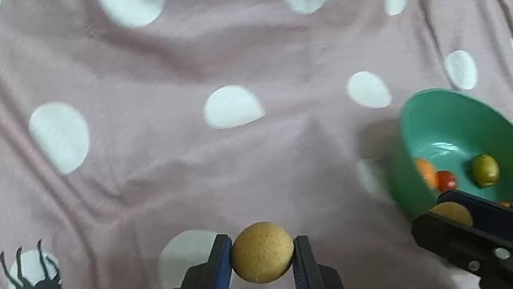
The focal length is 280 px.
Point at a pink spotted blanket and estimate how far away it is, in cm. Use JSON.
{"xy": [129, 173], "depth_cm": 24.9}
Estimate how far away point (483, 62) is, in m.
0.355
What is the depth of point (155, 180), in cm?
25.9
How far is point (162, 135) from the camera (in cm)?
27.2
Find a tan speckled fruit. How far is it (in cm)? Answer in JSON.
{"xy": [263, 257], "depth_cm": 10.5}
